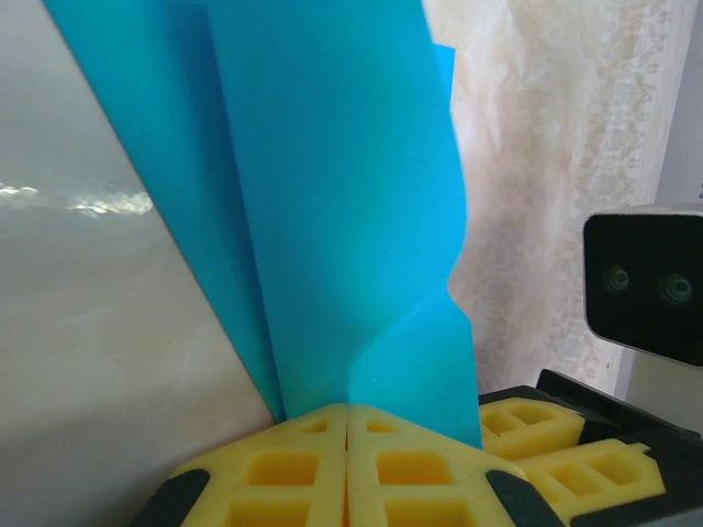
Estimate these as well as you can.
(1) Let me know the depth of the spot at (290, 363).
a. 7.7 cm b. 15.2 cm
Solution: a.
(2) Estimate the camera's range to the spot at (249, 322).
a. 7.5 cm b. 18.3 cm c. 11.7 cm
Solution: a.
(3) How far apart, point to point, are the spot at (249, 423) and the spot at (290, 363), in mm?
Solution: 14 mm
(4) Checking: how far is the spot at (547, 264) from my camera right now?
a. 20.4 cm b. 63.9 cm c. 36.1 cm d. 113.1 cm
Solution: a.
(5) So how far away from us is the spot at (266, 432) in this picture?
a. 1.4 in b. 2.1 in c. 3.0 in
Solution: c.
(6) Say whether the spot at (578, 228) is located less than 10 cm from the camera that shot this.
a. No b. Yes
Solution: a.
